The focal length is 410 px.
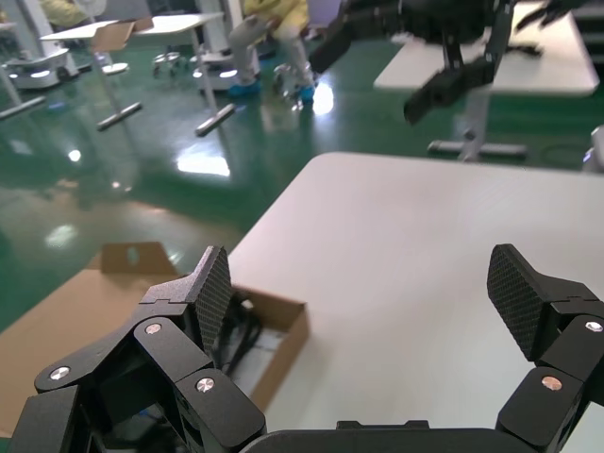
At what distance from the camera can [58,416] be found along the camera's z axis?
0.08 metres

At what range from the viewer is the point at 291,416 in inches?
17.04

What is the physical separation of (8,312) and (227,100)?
241.7 cm

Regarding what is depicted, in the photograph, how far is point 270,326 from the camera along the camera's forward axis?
0.53 metres

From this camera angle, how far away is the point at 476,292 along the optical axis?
52.7cm

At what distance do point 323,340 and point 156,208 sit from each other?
2.01 metres

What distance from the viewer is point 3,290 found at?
1.92 meters

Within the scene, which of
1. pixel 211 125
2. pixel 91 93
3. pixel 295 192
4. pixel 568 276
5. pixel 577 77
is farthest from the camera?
pixel 91 93

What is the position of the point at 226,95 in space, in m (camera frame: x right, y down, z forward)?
(-0.673, -1.170, 3.734)

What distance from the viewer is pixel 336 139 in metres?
2.71

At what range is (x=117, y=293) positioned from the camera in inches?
22.25

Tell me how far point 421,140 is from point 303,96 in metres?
1.29

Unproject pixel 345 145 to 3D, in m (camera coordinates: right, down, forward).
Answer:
(0.284, -0.517, 2.626)

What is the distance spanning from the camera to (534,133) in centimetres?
248.8

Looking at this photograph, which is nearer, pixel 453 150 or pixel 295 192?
pixel 295 192

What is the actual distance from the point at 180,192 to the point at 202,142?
681mm

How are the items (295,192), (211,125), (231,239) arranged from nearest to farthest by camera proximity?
1. (295,192)
2. (231,239)
3. (211,125)

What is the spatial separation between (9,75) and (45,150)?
1481mm

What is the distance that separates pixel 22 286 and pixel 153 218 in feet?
2.13

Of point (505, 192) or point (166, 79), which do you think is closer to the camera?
point (505, 192)

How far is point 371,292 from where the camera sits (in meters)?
0.56

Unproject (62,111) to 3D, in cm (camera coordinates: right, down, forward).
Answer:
(-220.2, -106.0, 393.4)
